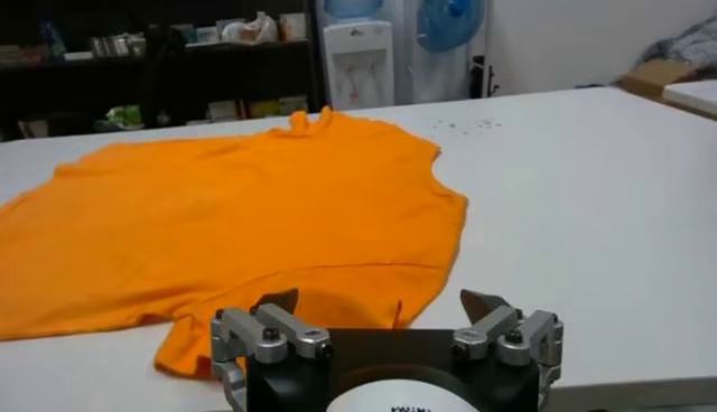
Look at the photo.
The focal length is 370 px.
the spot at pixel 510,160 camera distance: 447 mm
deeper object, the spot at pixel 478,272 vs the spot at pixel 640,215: the spot at pixel 640,215
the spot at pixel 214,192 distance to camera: 432 mm
